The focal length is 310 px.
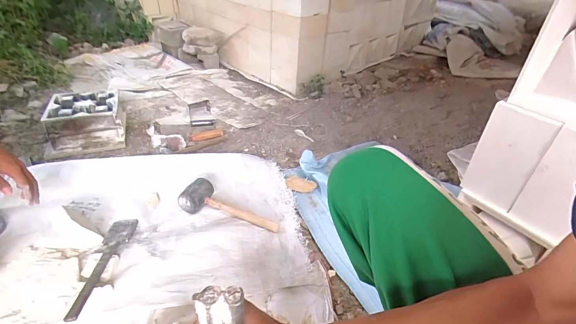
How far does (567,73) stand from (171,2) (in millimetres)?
1803

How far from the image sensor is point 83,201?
34.04 inches

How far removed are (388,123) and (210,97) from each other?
0.838 m

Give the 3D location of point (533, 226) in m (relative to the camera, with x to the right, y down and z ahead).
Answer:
(0.459, 0.121, 0.574)

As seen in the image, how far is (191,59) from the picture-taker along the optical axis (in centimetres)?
162.6

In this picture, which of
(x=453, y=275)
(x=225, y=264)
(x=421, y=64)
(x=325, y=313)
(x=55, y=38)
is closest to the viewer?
(x=453, y=275)

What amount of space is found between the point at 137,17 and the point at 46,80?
0.678m

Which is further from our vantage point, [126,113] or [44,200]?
[126,113]

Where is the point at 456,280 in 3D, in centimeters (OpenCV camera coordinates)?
(18.3, 12.9, 33.4)

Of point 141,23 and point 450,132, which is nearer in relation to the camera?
point 450,132

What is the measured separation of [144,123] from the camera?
1.188 m

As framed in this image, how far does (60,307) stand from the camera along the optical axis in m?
0.627

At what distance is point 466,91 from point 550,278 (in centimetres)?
176.7

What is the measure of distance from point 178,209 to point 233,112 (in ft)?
2.017

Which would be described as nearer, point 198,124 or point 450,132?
point 198,124

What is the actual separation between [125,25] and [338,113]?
4.872 ft

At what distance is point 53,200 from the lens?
2.774 ft

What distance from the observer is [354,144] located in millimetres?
1223

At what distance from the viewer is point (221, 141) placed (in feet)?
3.728

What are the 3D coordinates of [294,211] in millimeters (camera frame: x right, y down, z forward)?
(18, 141, 880)

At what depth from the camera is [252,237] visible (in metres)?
0.812

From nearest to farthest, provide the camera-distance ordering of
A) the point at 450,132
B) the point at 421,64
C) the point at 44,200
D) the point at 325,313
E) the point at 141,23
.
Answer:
the point at 325,313 < the point at 44,200 < the point at 450,132 < the point at 141,23 < the point at 421,64

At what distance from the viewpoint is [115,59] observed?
1.602 metres
